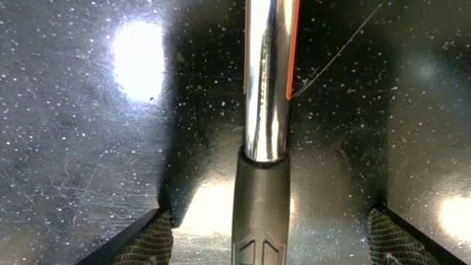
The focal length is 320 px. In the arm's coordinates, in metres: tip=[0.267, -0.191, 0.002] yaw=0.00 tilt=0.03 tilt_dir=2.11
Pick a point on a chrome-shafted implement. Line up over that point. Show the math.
Chrome-shafted implement: pixel (269, 53)
Going straight down, the gripper lands at: (270, 214)
Error right in the image ~ -0.001 m
Error up in the image ~ 0.053 m
Image right, in the arm's axes = (cos(yaw), sin(yaw)) = (cos(0.00), sin(0.00)) = (1.000, 0.000)
Image up, in the arm's axes = (-sin(yaw), cos(yaw)) = (0.000, 1.000)
Move = error right * image right + error up * image up = -0.001 * (1.000, 0.000) + 0.053 * (0.000, 1.000) = (-0.001, 0.053) m
New position = tip + move = (0.267, -0.191) + (-0.001, 0.053) = (0.266, -0.138) m
Distance to move = sqrt((-0.001)**2 + 0.053**2) = 0.053 m
Lined up to begin with (within 0.02 m)? 0.053 >= 0.02, so no
